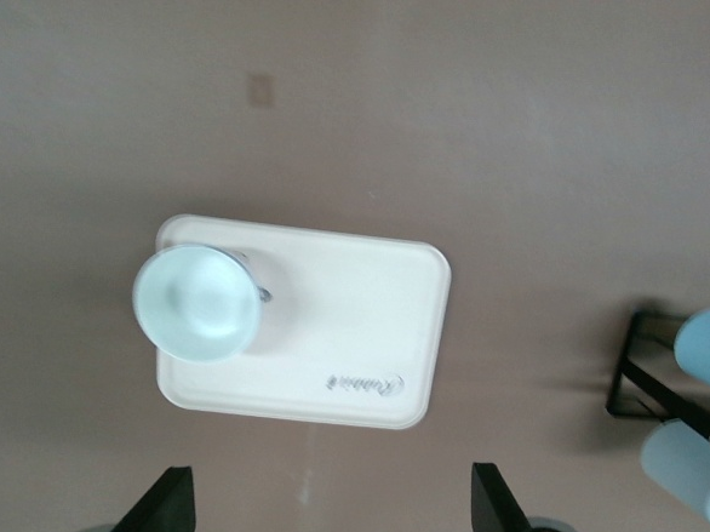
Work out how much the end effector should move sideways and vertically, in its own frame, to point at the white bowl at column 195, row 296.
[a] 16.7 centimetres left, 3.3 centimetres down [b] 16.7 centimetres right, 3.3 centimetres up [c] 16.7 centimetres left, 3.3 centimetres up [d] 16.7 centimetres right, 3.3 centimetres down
[c] 16.7 centimetres left, 3.3 centimetres up
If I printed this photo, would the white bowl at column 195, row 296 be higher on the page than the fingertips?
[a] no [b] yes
[b] yes
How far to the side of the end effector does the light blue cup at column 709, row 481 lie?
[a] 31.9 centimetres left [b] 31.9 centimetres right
[b] 31.9 centimetres right
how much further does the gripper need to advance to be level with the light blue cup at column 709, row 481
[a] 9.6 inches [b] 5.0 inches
[a] 9.6 inches
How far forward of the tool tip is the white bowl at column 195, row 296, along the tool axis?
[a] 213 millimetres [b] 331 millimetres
[b] 331 millimetres
